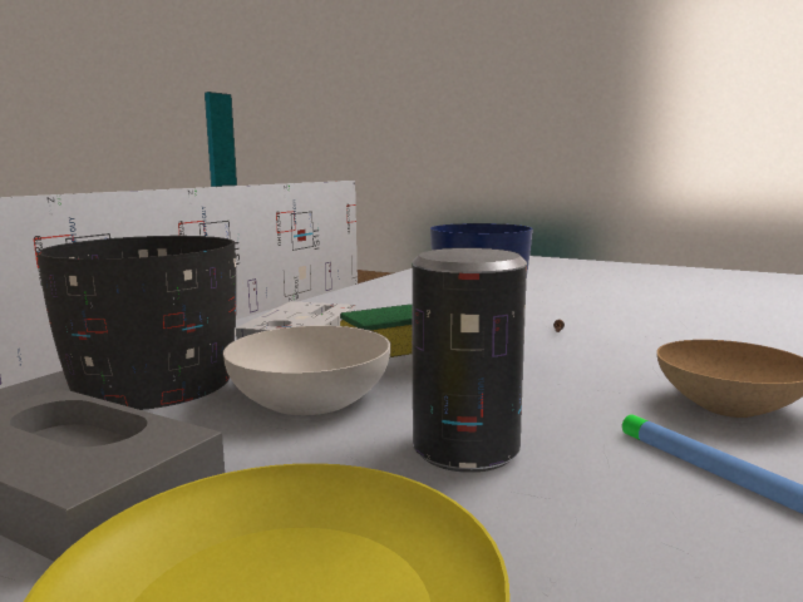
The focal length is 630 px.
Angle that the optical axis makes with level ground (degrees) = 12
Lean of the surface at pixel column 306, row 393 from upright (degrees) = 23
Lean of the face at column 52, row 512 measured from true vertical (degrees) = 1
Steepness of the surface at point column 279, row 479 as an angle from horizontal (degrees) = 45
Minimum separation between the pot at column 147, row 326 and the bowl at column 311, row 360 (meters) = 0.01
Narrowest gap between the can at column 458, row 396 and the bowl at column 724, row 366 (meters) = 0.12
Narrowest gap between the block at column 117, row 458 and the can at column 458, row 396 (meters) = 0.11
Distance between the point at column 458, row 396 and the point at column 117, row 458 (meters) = 0.18
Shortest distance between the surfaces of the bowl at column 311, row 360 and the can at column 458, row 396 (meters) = 0.05
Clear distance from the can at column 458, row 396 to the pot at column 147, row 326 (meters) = 0.17
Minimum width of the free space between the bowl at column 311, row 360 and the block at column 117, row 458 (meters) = 0.06
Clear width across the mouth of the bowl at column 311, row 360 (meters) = 0.12
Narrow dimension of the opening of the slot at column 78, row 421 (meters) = 0.05
